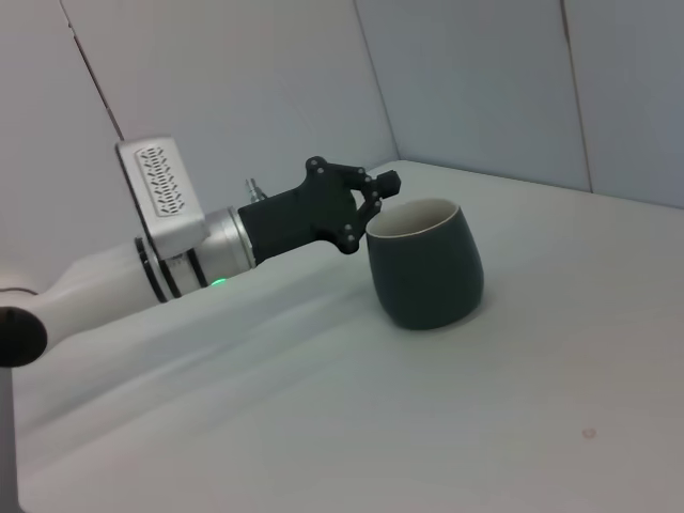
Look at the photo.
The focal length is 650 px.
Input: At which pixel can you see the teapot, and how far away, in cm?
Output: I can't answer that: there isn't a teapot in the photo.
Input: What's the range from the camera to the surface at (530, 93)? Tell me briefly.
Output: Roughly 68.0 centimeters.
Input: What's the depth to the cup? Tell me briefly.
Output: Maybe 50.6 centimeters.
